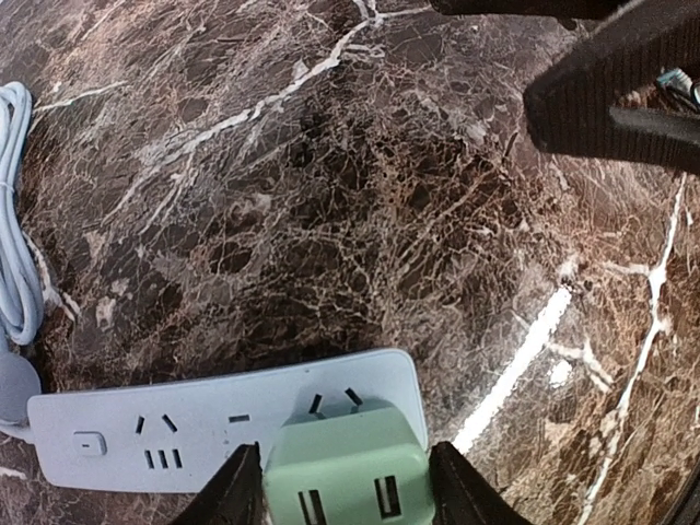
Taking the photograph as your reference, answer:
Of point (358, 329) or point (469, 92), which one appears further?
point (469, 92)

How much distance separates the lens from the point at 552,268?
16.0 cm

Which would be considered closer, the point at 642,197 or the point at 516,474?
the point at 516,474

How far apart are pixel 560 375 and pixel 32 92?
364mm

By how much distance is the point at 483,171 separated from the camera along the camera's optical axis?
168mm

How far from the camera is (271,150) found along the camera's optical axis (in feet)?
0.556

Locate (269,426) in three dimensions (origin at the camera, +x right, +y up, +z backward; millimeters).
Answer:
(-25, -57, -122)

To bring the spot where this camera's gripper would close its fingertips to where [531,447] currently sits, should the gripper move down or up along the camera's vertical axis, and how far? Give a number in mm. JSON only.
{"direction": "down", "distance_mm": 32}

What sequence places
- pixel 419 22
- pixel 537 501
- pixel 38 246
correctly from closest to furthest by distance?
pixel 537 501 → pixel 38 246 → pixel 419 22

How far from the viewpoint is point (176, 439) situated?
4.78 inches

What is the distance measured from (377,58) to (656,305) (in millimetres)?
206

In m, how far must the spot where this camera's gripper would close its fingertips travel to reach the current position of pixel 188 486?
0.073

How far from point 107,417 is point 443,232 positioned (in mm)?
163

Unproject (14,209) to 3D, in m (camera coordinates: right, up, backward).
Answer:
(-0.197, 0.033, -0.166)

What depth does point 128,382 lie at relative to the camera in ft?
0.495

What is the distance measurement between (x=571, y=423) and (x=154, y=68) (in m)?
0.293

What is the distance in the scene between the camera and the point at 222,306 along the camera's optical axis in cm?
15.7

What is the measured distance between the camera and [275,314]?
0.514 feet

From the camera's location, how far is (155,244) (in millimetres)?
162

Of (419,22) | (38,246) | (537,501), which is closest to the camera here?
(537,501)

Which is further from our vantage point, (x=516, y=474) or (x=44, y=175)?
(x=44, y=175)

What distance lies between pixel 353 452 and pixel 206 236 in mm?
119

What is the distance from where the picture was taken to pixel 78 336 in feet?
0.506

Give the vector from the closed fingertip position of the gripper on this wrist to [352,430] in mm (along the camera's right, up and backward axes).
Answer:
(1, 10, -1)

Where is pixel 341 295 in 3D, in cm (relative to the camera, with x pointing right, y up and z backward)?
(0.0, -1.3, -15.8)

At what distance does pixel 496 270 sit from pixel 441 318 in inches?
1.34

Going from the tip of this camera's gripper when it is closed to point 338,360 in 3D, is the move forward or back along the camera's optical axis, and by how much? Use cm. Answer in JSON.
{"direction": "forward", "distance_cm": 3.5}
